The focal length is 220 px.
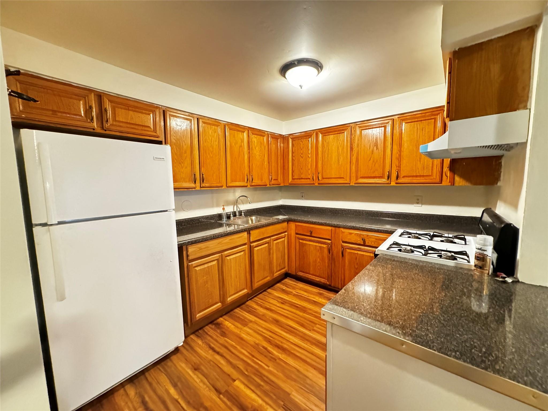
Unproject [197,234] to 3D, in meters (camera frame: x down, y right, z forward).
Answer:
(0.28, -0.74, 2.09)

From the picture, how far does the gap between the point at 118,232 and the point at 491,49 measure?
90.6 inches

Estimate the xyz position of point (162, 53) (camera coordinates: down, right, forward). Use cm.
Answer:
(-109, -80, 155)

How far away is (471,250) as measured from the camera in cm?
146

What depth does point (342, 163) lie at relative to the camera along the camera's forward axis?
107 inches

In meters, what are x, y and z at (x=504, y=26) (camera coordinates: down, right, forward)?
(-0.84, 1.08, 1.01)

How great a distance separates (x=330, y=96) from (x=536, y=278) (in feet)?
7.02

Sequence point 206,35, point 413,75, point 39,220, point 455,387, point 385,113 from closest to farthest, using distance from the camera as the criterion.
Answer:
point 455,387, point 39,220, point 206,35, point 413,75, point 385,113

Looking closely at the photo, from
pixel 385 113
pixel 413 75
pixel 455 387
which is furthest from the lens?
pixel 385 113

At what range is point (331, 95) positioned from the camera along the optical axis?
2346mm

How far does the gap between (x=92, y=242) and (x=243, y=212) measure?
1.88m

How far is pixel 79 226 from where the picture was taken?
1.23 meters

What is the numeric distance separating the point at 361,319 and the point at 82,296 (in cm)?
151

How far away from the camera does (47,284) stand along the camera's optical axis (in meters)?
1.15

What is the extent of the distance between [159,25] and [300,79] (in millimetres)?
1040

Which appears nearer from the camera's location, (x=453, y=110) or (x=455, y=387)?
(x=455, y=387)

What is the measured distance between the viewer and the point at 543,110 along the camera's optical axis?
93 centimetres

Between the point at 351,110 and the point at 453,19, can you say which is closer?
the point at 453,19

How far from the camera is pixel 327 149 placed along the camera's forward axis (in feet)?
9.34

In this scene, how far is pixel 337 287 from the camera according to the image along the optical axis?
2.61m

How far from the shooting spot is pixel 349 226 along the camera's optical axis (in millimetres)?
2438

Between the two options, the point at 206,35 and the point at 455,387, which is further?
the point at 206,35

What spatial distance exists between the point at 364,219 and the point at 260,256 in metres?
1.39
